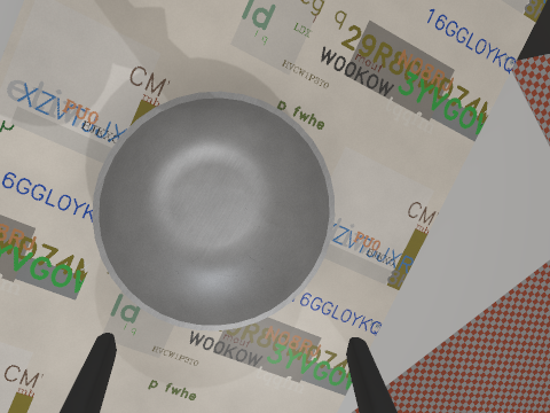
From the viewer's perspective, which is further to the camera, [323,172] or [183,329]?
[183,329]

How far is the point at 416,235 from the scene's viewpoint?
27.2 centimetres

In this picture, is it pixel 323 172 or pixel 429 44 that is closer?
pixel 323 172

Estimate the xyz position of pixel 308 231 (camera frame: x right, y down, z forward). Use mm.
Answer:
(18, 13, 231)

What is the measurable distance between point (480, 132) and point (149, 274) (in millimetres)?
216

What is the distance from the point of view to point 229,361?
0.258 metres

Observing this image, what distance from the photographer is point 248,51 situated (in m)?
0.229

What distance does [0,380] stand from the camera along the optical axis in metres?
0.227

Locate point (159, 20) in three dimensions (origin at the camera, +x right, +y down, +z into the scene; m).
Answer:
(-0.060, -0.097, 0.216)

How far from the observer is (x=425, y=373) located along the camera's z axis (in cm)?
129.1

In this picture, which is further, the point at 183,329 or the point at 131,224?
the point at 183,329

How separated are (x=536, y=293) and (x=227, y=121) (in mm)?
1408

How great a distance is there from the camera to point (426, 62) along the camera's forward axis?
0.834ft

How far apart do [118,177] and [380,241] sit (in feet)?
0.527

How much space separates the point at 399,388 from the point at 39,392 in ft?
4.054

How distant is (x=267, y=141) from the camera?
0.740ft

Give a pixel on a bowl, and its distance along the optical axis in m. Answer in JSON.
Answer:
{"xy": [213, 211], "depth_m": 0.235}

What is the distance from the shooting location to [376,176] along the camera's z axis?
259 mm
